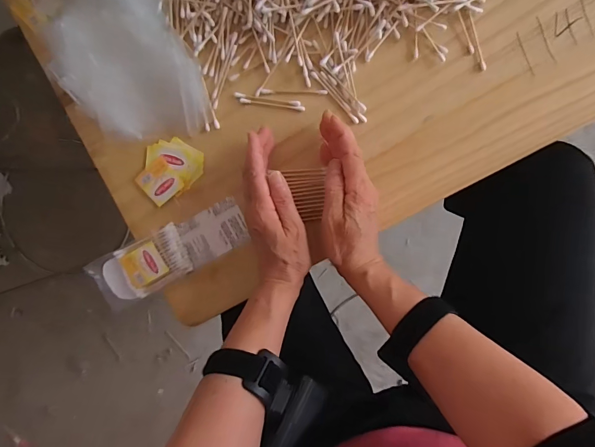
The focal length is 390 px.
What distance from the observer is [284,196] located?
363mm

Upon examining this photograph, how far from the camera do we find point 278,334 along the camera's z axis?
0.358 m

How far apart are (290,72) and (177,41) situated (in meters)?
0.119

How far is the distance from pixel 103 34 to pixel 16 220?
0.793 m

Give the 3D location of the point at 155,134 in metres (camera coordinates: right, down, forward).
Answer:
(-0.157, -0.099, 0.425)

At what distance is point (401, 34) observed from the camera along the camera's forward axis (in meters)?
0.386

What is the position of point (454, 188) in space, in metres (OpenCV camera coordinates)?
(0.169, -0.038, 0.407)

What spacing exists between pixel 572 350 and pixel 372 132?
0.286 meters

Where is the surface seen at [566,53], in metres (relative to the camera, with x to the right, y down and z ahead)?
(0.271, -0.171, 0.373)

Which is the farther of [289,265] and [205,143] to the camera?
[205,143]

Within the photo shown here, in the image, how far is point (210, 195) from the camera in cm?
43.5

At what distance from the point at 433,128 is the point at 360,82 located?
0.300 feet

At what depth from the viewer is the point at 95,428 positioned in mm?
1030

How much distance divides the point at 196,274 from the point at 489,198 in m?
0.344

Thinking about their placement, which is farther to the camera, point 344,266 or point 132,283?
point 132,283

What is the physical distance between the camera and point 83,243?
105.4 cm

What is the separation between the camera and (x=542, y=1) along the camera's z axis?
372 millimetres

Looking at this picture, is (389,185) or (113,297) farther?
(113,297)

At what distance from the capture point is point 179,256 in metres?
0.434

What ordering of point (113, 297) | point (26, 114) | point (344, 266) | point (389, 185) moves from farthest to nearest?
point (26, 114) > point (113, 297) > point (389, 185) > point (344, 266)

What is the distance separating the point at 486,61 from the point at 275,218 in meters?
0.268

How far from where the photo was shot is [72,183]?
1.019 metres

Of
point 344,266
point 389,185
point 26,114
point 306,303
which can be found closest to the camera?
point 344,266
